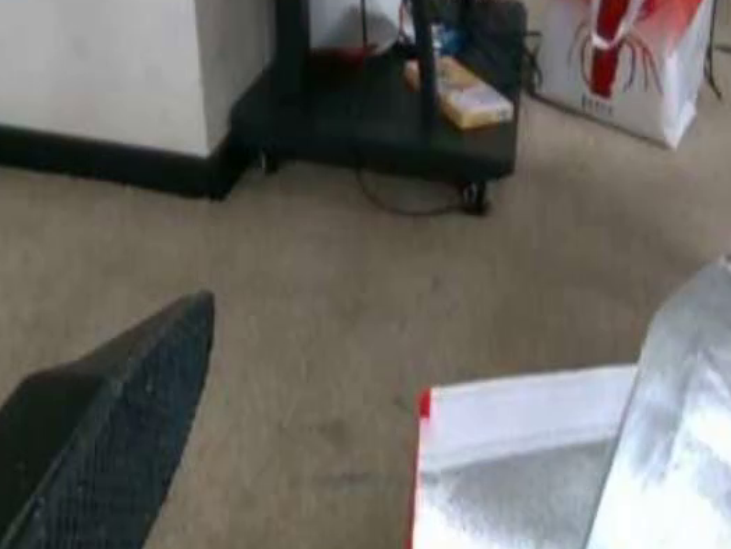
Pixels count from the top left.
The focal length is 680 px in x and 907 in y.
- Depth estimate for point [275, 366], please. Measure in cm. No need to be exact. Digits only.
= 74
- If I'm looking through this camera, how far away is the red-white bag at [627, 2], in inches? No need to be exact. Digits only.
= 44
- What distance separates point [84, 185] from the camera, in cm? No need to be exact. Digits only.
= 101
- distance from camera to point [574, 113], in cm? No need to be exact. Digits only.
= 126
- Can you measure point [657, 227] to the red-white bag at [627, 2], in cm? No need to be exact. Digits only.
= 33
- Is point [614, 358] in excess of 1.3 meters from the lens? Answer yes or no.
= No
